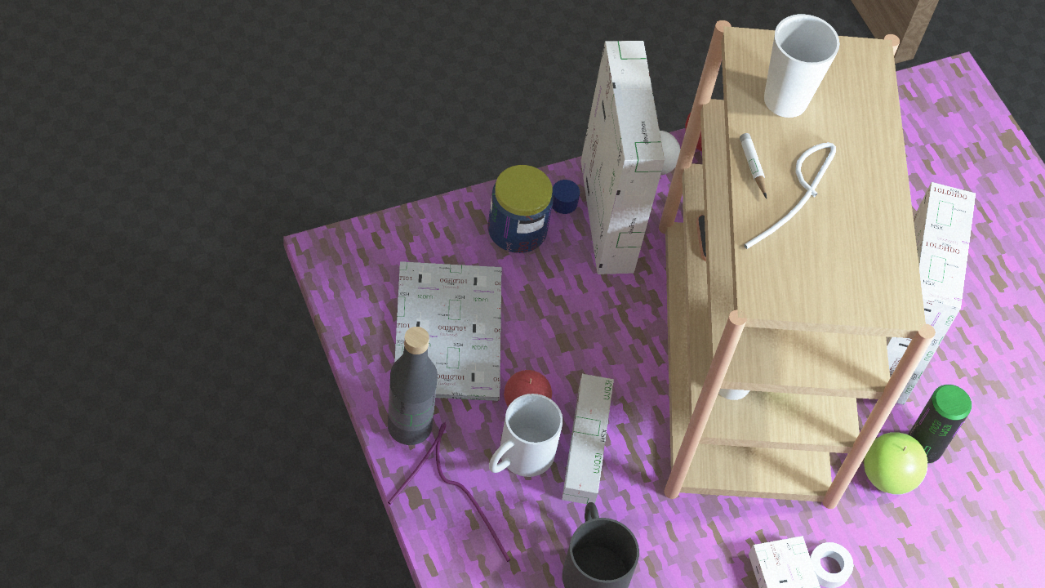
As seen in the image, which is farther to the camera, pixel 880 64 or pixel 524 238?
pixel 524 238

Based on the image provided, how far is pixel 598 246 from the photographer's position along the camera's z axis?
2424mm

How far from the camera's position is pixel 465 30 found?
3503 mm

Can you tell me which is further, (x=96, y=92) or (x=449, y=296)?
(x=96, y=92)

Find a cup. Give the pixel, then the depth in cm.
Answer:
[798, 63], 195.1 cm

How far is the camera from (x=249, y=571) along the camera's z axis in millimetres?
2829

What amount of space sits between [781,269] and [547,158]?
57.39 inches

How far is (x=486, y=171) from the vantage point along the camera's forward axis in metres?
3.316

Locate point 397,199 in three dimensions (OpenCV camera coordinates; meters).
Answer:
(-0.240, -0.181, 3.260)

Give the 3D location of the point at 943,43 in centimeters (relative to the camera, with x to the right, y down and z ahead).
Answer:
(89.3, -53.1, 360.7)

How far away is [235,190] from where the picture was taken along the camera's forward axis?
10.619 ft

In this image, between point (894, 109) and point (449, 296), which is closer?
point (894, 109)

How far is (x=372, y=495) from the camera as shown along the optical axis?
292.4 centimetres

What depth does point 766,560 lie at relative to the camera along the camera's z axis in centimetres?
218.8

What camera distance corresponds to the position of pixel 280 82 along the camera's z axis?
3.387m

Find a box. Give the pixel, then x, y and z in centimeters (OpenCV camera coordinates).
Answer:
[588,439], at (8.7, 19.3, 225.0)

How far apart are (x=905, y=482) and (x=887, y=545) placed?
3.50 inches

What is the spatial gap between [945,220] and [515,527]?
27.20 inches

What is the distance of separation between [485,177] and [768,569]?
4.346 feet
